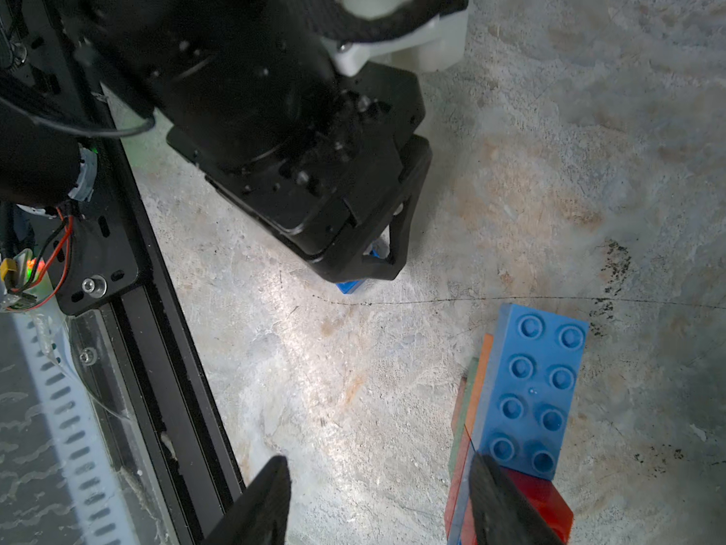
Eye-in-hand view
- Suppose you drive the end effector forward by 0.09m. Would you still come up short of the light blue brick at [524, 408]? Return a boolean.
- false
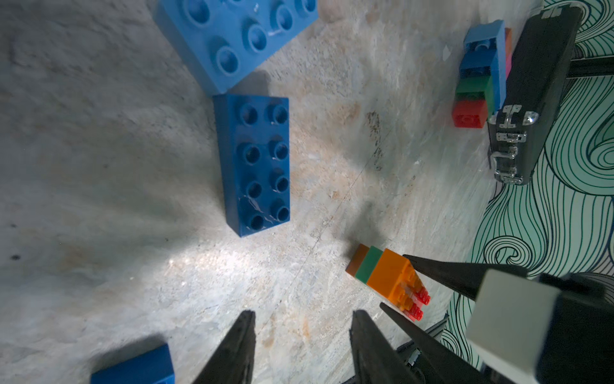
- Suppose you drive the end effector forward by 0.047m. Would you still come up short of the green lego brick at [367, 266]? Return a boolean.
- true
